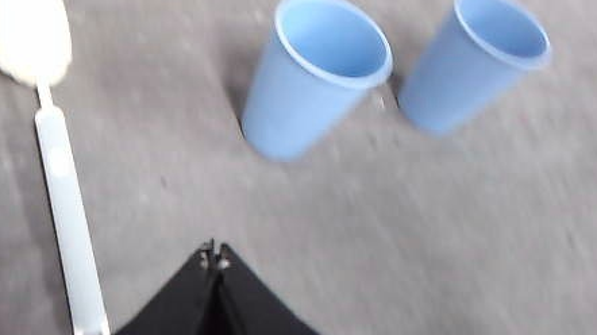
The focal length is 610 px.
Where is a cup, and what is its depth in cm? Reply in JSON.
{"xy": [326, 56], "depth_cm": 45.2}
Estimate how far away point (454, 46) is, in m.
0.46
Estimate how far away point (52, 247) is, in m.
0.37
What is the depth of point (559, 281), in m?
0.48
